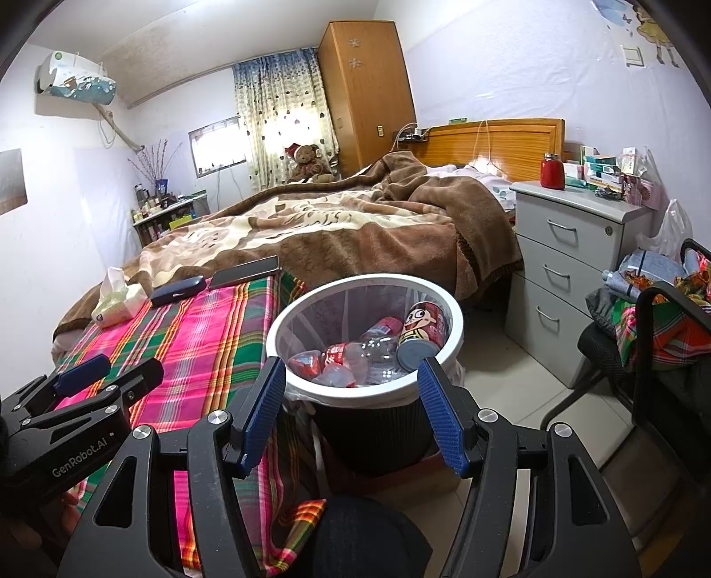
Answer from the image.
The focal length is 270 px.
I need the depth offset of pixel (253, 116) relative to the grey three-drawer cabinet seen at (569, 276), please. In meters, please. 1.55 metres
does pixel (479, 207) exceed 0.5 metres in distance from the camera yes
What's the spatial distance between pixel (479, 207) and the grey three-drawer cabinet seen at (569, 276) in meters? 0.33 metres
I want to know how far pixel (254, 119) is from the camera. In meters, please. 2.14 metres
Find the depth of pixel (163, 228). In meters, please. 2.18 metres
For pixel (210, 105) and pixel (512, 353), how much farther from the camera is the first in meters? 1.17 metres
